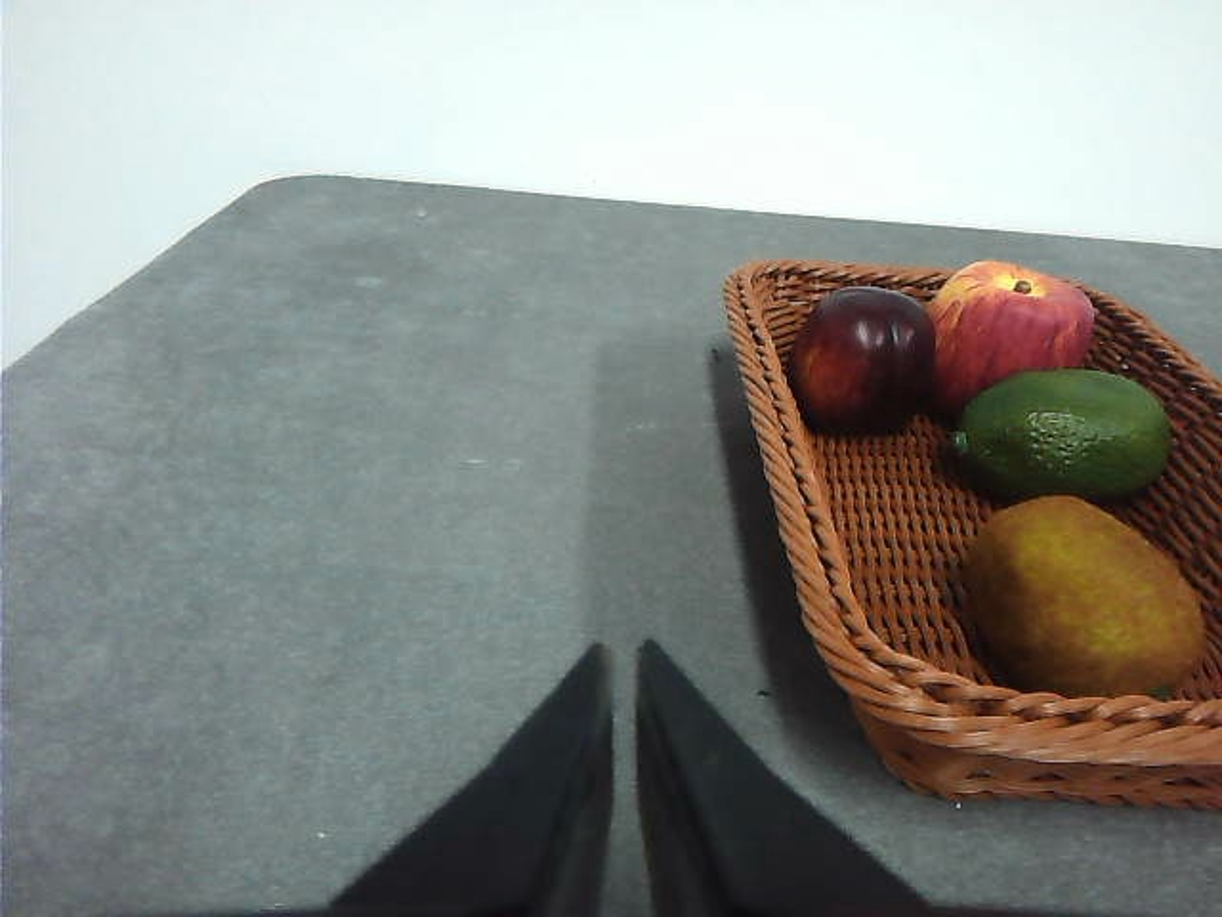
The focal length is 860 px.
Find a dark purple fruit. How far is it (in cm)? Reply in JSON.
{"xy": [863, 356], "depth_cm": 36.5}
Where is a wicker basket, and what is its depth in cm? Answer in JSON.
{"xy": [841, 575], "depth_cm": 22.9}
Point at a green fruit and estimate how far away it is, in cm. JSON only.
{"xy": [1064, 432], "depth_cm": 32.8}
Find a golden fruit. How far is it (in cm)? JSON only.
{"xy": [1083, 598], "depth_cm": 24.5}
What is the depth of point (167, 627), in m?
0.279
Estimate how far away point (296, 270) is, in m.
0.534
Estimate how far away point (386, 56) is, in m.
0.652
